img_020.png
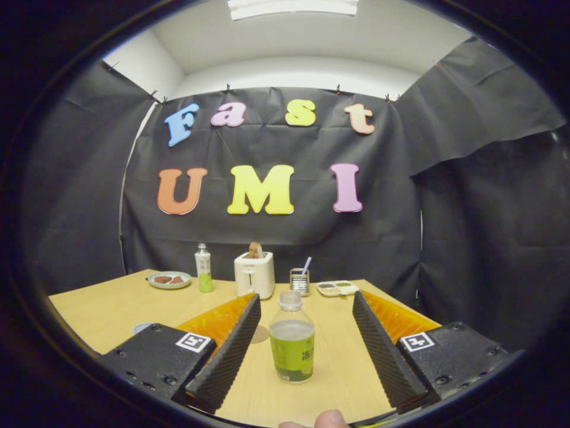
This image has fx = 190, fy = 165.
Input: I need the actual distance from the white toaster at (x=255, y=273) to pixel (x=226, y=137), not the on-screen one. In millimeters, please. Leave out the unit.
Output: 872
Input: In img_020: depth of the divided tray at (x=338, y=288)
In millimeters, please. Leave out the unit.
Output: 646
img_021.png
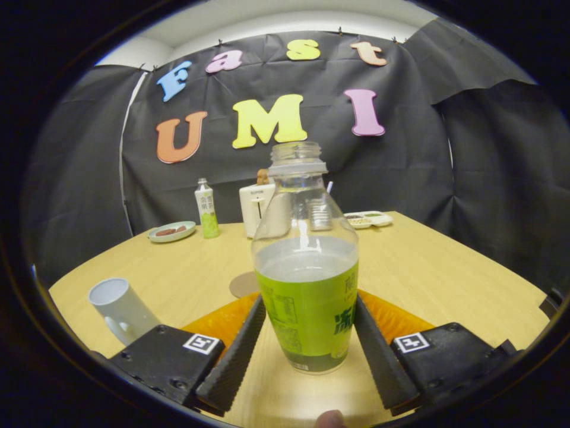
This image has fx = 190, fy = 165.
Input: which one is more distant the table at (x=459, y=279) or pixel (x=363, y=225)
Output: pixel (x=363, y=225)
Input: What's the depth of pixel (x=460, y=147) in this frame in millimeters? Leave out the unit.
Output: 503
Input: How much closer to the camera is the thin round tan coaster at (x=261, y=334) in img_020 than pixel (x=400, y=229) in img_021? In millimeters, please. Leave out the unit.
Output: 106
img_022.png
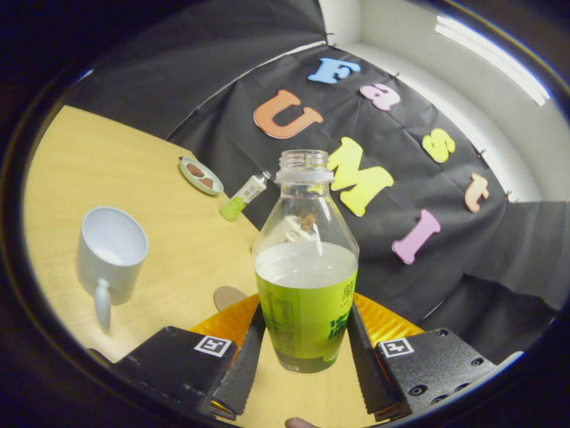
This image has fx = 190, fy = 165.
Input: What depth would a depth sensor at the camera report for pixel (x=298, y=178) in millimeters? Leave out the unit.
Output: 102
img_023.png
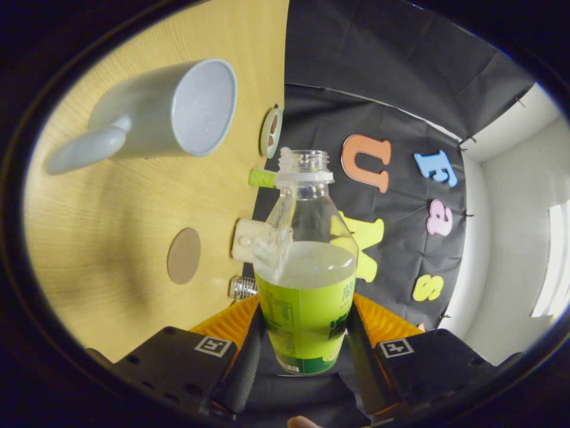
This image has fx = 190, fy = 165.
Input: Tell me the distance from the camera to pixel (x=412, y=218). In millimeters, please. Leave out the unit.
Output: 849
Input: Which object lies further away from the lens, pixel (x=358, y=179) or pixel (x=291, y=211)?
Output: pixel (x=358, y=179)
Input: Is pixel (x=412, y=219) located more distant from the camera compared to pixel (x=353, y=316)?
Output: yes
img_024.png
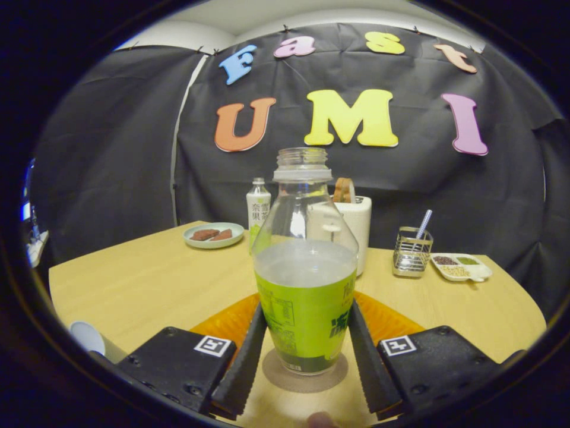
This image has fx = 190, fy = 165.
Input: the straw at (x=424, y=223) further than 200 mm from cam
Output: yes
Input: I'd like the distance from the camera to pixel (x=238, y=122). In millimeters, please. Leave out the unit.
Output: 740
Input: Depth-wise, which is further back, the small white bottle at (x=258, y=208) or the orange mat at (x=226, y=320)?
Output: small white bottle
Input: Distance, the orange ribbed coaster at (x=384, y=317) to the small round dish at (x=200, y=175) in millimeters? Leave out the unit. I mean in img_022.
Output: 702
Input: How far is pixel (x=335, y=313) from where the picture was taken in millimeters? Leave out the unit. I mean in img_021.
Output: 99
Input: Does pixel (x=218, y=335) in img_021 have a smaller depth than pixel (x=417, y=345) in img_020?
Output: no
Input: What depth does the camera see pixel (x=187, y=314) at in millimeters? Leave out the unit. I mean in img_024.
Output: 239
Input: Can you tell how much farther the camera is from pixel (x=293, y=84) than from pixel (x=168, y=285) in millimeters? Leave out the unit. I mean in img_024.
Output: 302
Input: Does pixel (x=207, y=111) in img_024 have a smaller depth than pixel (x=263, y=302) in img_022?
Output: no
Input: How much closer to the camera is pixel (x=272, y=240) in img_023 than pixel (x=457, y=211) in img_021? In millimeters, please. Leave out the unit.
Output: 496
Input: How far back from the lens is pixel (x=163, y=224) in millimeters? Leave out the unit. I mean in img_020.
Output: 924
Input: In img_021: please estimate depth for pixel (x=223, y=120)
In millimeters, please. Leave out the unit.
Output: 774
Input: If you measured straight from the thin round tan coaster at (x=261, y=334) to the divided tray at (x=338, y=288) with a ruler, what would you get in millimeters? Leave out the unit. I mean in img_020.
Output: 381
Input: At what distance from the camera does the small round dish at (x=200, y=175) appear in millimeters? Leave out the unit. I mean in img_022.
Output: 639
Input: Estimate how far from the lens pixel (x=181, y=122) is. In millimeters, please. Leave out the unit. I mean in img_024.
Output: 898
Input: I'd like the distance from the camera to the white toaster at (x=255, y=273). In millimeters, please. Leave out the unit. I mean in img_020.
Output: 617
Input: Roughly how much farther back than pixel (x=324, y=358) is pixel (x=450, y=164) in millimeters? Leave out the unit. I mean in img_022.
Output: 612
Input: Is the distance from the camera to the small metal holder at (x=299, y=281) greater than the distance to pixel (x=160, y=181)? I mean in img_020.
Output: no
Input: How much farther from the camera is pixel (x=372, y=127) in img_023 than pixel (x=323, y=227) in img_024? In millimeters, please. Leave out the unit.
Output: 765
